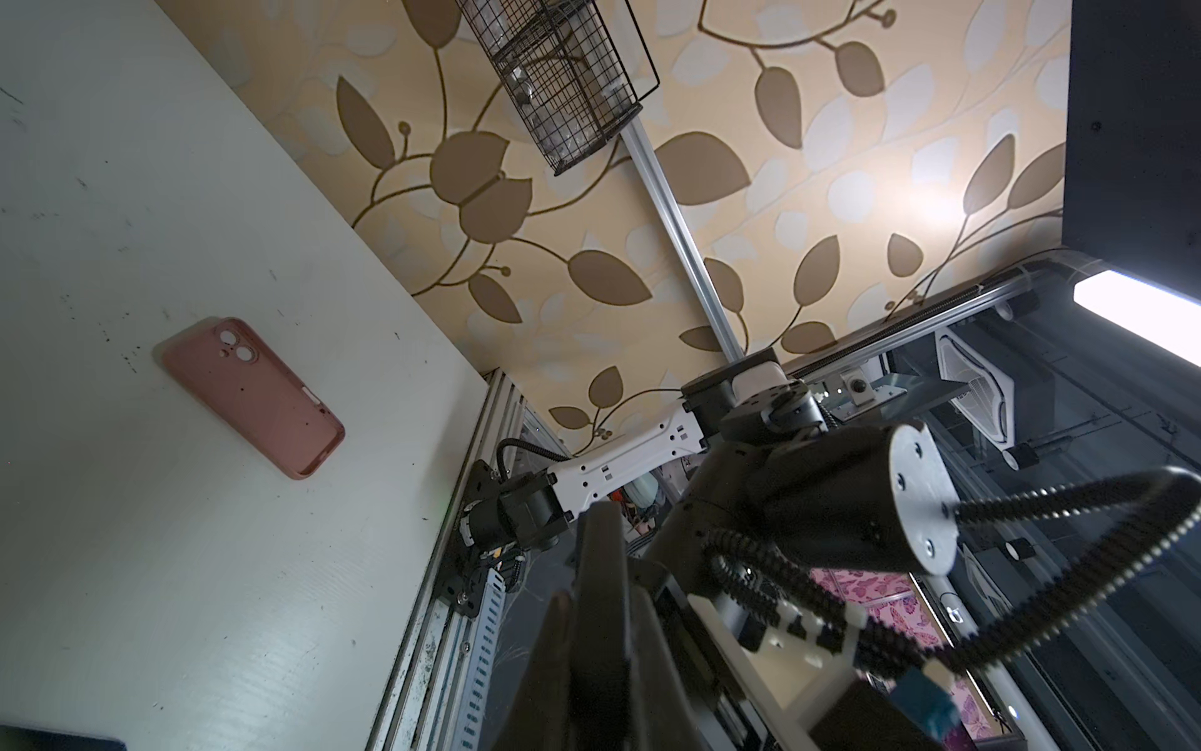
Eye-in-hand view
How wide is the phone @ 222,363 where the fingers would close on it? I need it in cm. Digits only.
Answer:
7.4
